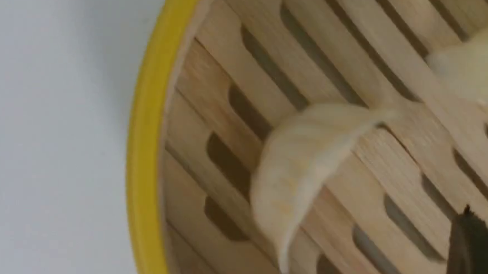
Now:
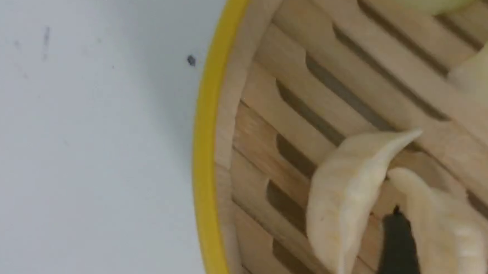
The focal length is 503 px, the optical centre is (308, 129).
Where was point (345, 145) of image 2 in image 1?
[310, 112]
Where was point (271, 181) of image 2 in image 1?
[215, 134]
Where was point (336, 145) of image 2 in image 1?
[298, 109]
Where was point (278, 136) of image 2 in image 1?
[232, 86]
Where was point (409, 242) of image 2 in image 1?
on the gripper
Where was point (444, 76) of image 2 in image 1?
[424, 57]
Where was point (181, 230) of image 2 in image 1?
[92, 171]
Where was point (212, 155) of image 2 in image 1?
[160, 98]
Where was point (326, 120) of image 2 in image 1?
[289, 77]
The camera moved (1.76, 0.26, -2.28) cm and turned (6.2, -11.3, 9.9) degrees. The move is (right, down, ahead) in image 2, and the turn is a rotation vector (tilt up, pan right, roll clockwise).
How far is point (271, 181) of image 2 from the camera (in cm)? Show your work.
Match in image 1: (215, 134)
Lens distortion: small
Without the rotation = (215, 134) rotated by (-6.2, 11.3, -9.9) degrees = (321, 195)
Disparity in x = 321 - 271 = 50 px
Pixels from centre = 321 - 308 = 13 px
Depth = (focal length * move right - pixels from centre * move ahead) / disparity = (503 * 1.76 - 13 * (-2.28)) / 50 = (885.28 - (-29.64)) / 50 = 914.92 / 50 = 18.3 cm
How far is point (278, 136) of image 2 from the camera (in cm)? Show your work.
Match in image 1: (232, 86)
Lens distortion: small
Without the rotation = (232, 86) rotated by (-6.2, 11.3, -9.9) degrees = (330, 146)
Disparity in x = 330 - 278 = 52 px
Pixels from centre = 330 - 308 = 22 px
Depth = (focal length * move right - pixels from centre * move ahead) / disparity = (503 * 1.76 - 22 * (-2.28)) / 52 = (885.28 - (-50.16)) / 52 = 935.44 / 52 = 18.0 cm
